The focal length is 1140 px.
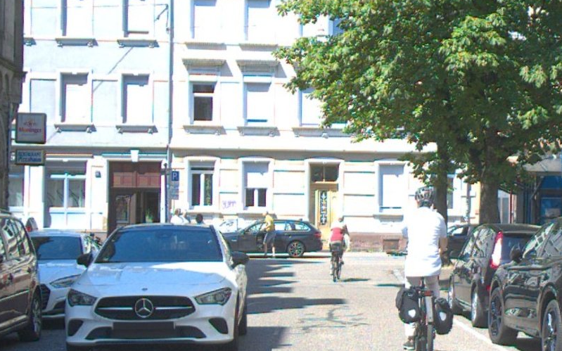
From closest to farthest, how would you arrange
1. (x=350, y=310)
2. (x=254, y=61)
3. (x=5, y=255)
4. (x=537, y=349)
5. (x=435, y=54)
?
(x=5, y=255), (x=537, y=349), (x=350, y=310), (x=435, y=54), (x=254, y=61)

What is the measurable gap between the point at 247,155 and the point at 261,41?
4880mm

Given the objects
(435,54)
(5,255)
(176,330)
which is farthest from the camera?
(435,54)

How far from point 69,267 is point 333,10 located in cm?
839

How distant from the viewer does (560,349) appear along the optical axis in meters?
11.7

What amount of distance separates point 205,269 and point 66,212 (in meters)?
39.3

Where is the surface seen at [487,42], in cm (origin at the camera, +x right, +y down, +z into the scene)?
(382, -236, 2089)

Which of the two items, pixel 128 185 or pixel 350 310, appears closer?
pixel 350 310

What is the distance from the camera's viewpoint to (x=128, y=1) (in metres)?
51.2

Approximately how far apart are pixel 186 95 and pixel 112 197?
5361mm

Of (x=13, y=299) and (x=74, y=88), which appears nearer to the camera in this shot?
(x=13, y=299)

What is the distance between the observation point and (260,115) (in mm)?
50865

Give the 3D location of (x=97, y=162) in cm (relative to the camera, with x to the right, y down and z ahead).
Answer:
(-796, -54, 5072)

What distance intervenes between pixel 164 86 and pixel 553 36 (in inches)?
1177

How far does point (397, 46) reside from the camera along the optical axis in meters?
23.9

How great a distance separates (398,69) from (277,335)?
8221 mm

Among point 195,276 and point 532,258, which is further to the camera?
point 532,258

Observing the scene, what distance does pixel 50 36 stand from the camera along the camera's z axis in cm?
5102

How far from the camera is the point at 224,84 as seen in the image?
2001 inches

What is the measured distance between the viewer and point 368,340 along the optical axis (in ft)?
48.3

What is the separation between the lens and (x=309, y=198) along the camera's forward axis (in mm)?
50584

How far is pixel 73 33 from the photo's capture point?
51.1 meters

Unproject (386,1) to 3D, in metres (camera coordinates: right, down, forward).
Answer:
(2.03, -3.19, 21.91)
